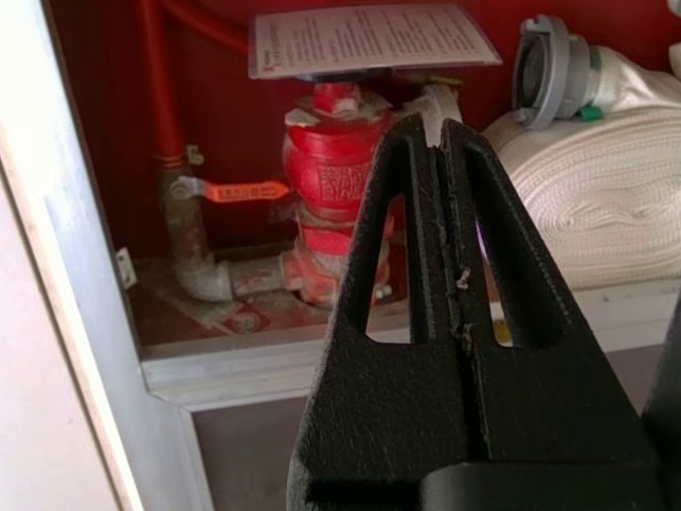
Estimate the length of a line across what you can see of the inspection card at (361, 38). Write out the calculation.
True size ≈ 19.7 cm
Edge pixels: (250, 46), (481, 31)
Size in pixels = sqrt((481 - 250)^2 + (46 - 31)^2) = 231 px
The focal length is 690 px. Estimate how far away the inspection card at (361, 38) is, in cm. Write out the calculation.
Distance = focal length * true size / size in pixels = 690 * 19.7 / 231 = 58.8 cm
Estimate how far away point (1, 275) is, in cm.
82.3
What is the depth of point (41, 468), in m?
1.004
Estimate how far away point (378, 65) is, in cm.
54.0
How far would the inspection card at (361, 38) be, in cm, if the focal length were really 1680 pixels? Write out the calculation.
Distance = focal length * true size / size in pixels = 1680 * 19.7 / 231 = 143.3 cm
